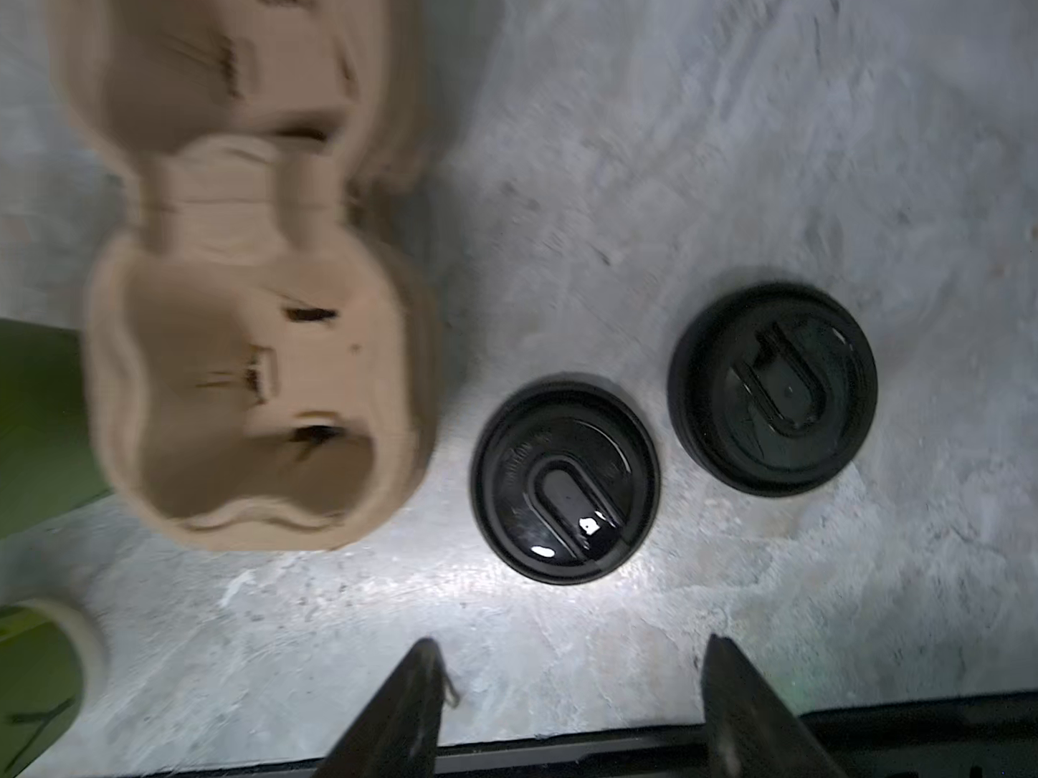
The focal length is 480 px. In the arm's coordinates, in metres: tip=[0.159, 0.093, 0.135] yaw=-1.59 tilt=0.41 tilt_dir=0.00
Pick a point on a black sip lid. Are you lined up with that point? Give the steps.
Black sip lid: pixel (563, 472)
Where the gripper would land: (568, 495)
Offset right in the picture ≈ -0.002 m
Offset up in the picture ≈ 0.009 m
Picture right, in the arm's axes = (cos(yaw), sin(yaw)) = (cos(-1.59), sin(-1.59)) = (-0.019, -1.000)
Picture up, in the arm's axes = (-sin(yaw), cos(yaw)) = (1.000, -0.019)
Move = offset right × picture right + offset up × picture up = -0.002 × (-0.019, -1.000) + 0.009 × (1.000, -0.019) = (0.009, 0.002) m
Goal = tip + move = (0.159, 0.093) + (0.009, 0.002) = (0.168, 0.095) m
Distance to move = √(0.009² + 0.002²) = 0.009 m
Lined up (within 0.02 m)? 0.009 < 0.02, so yes
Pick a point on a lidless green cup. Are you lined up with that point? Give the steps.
Lidless green cup: pixel (37, 669)
Where the gripper would land: (568, 495)
Offset right in the picture ≈ -0.224 m
Offset up in the picture ≈ -0.066 m
Picture right, in the arm's axes = (cos(yaw), sin(yaw)) = (cos(-1.59), sin(-1.59)) = (-0.019, -1.000)
Picture up, in the arm's axes = (-sin(yaw), cos(yaw)) = (1.000, -0.019)
Move = offset right × picture right + offset up × picture up = -0.224 × (-0.019, -1.000) + (-0.066) × (1.000, -0.019) = (-0.062, 0.225) m
Goal = tip + move = (0.159, 0.093) + (-0.062, 0.225) = (0.097, 0.318) m
Distance to move = √((-0.062)² + 0.225²) = 0.233 m
Lined up (within 0.02 m)? 0.233 ≥ 0.02, so no
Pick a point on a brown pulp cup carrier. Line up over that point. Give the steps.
Brown pulp cup carrier: pixel (238, 81)
Where the gripper would land: (568, 495)
Offset right in the picture ≈ -0.125 m
Offset up in the picture ≈ 0.155 m
Picture right, in the arm's axes = (cos(yaw), sin(yaw)) = (cos(-1.59), sin(-1.59)) = (-0.019, -1.000)
Picture up, in the arm's axes = (-sin(yaw), cos(yaw)) = (1.000, -0.019)
Move = offset right × picture right + offset up × picture up = -0.125 × (-0.019, -1.000) + 0.155 × (1.000, -0.019) = (0.157, 0.122) m
Goal = tip + move = (0.159, 0.093) + (0.157, 0.122) = (0.316, 0.215) m
Distance to move = √(0.157² + 0.122²) = 0.199 m
Lined up before moving (within 0.02 m)? 0.199 ≥ 0.02, so no
